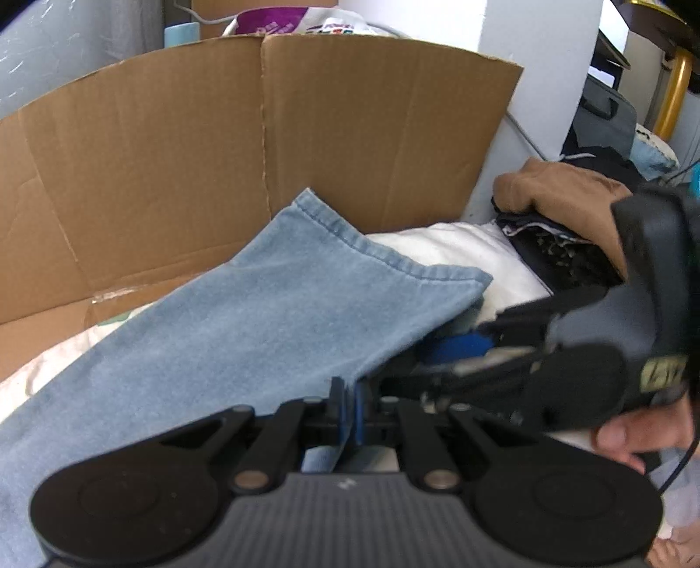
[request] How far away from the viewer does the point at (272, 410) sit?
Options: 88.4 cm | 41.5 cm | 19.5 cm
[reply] 19.5 cm
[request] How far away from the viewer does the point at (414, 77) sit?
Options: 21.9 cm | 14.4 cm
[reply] 21.9 cm
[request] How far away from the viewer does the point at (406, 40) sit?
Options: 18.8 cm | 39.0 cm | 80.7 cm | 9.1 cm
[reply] 18.8 cm
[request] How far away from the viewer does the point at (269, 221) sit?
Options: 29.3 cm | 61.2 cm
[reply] 29.3 cm
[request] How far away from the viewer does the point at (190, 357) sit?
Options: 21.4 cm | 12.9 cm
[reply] 21.4 cm
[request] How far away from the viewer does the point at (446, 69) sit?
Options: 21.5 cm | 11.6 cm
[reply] 21.5 cm
